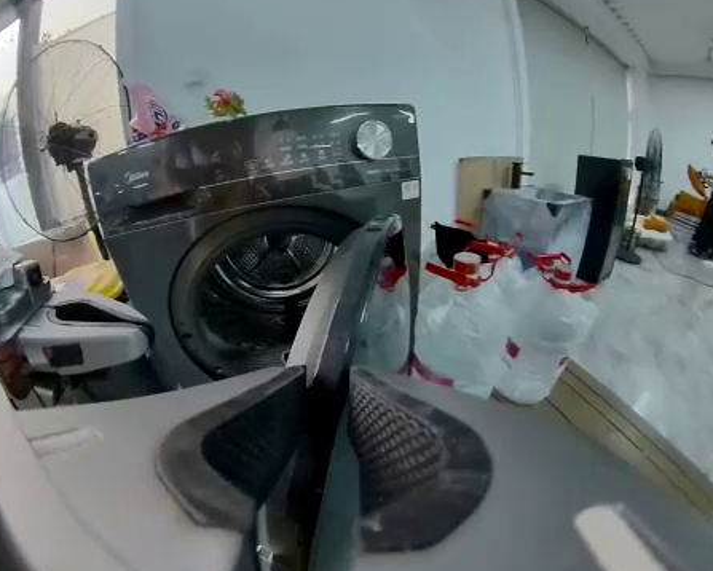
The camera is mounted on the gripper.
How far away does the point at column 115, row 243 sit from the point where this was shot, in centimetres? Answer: Approx. 30.0 centimetres
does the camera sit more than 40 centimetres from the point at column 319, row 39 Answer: Yes
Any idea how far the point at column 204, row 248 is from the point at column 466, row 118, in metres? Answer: Approx. 1.444 metres
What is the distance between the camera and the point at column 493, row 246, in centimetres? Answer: Approx. 57.3 centimetres
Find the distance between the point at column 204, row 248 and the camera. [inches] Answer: Approx. 13.7 inches
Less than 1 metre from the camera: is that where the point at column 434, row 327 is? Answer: Yes
